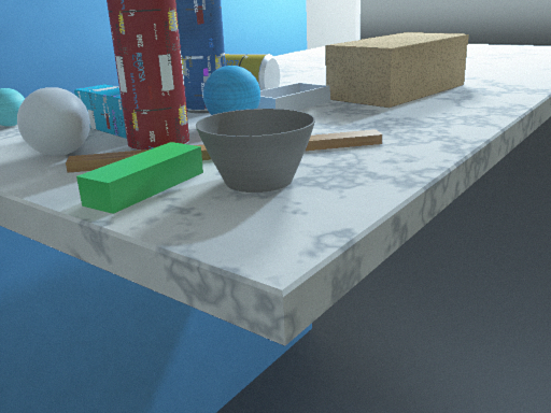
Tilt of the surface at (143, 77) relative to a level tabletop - 90 degrees
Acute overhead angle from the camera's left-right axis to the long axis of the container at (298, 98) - 45 degrees
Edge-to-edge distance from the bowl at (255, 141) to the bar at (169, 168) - 1.5cm
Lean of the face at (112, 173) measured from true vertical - 90 degrees
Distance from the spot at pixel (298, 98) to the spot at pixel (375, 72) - 8.6cm
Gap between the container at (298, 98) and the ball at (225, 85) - 2.1cm
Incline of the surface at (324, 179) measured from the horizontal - 0 degrees
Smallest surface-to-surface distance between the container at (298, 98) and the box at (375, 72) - 0.9cm
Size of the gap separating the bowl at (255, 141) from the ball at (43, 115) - 12.6cm
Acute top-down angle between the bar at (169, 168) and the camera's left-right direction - 58 degrees
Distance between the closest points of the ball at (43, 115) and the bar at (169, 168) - 8.9cm
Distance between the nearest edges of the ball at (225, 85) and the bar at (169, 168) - 11.8cm
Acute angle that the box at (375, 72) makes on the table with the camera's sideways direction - 45 degrees
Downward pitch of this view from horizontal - 22 degrees
